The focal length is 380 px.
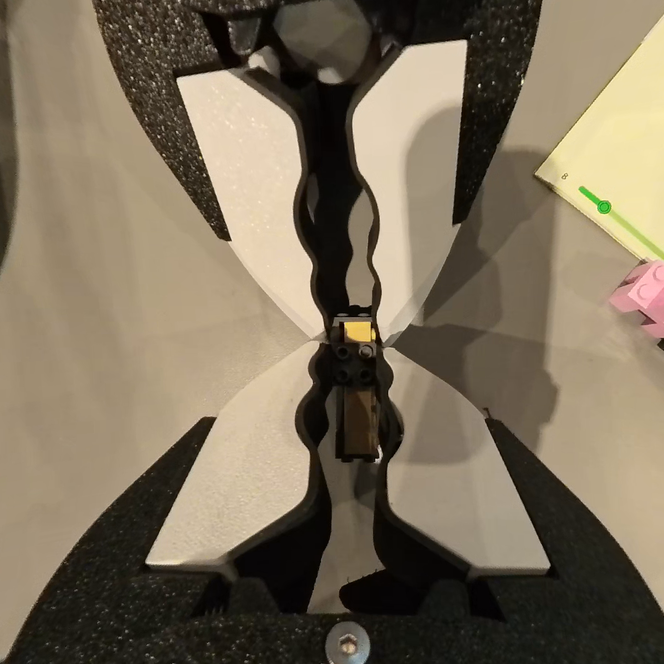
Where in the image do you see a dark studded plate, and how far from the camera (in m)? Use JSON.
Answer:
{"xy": [352, 367], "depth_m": 0.138}

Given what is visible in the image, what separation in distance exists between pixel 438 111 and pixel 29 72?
18.9cm

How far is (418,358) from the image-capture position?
15.6 cm

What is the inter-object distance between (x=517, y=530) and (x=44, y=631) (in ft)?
0.246

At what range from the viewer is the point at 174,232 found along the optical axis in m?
0.175

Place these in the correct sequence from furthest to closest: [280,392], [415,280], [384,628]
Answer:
[415,280] > [280,392] > [384,628]

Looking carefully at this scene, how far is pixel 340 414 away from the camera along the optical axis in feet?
0.457

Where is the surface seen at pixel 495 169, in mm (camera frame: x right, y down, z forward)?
(65, -62, 157)

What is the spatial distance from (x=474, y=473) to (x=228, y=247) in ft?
0.446

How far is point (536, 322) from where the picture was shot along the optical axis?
0.150m

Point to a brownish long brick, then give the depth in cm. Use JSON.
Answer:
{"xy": [357, 429], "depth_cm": 13.6}

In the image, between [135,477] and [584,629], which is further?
[135,477]

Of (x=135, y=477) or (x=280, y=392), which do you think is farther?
(x=135, y=477)

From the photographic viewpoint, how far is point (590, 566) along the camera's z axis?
0.184 ft

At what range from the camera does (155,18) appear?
0.309 feet

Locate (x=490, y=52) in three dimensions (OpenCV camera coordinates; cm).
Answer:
(3.5, -5.9, 9.0)

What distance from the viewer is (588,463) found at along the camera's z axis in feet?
0.467

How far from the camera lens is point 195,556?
0.199 ft

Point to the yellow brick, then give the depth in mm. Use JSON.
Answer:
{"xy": [357, 332], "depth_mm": 141}

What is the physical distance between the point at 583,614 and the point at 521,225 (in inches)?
5.44
